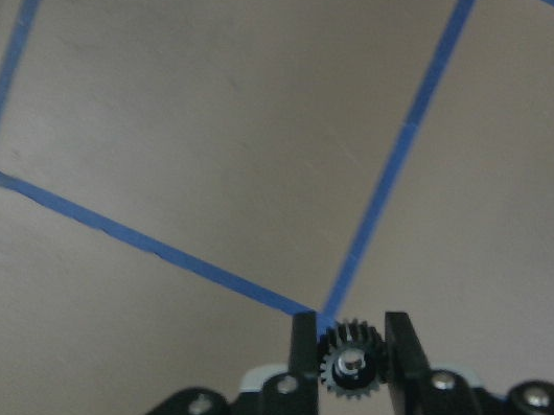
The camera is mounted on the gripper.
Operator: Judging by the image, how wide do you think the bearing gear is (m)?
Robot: 0.018
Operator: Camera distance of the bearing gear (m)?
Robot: 0.138
